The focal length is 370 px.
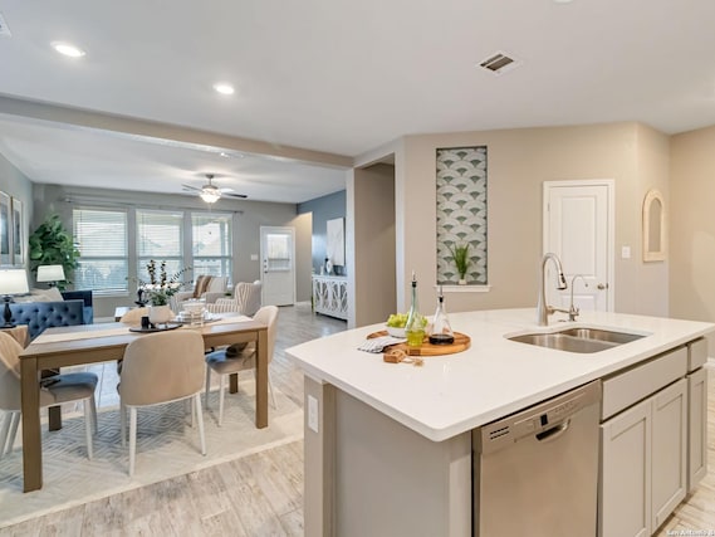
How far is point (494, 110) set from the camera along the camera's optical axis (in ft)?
11.9

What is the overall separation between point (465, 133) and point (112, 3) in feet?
11.1

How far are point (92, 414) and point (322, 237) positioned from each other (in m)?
6.36

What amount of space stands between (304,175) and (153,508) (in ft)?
17.6

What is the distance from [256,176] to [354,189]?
6.99 feet

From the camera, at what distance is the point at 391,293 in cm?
586

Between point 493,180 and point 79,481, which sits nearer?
point 79,481

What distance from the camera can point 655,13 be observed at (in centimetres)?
214

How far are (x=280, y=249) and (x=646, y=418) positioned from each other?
890cm

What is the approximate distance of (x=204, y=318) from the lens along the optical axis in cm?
311

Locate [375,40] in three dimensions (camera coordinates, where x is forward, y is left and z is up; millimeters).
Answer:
(2466, -121, 1498)

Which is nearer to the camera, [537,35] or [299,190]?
[537,35]

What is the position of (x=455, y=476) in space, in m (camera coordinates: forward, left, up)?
(0.96, -0.25, -0.53)

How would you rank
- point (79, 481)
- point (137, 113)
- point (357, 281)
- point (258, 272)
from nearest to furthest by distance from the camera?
point (79, 481), point (137, 113), point (357, 281), point (258, 272)

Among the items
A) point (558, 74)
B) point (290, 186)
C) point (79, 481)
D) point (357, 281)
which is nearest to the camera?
point (79, 481)

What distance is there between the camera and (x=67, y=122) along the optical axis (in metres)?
3.66

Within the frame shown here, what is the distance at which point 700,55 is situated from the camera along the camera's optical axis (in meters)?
2.60

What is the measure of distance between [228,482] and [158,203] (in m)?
7.38

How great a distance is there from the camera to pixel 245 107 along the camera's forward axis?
11.9 feet

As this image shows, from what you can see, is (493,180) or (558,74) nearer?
(558,74)

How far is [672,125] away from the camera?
4022 mm

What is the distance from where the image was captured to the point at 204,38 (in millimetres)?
2474

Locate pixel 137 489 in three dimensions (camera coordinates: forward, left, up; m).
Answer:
(2.15, 1.22, -1.24)
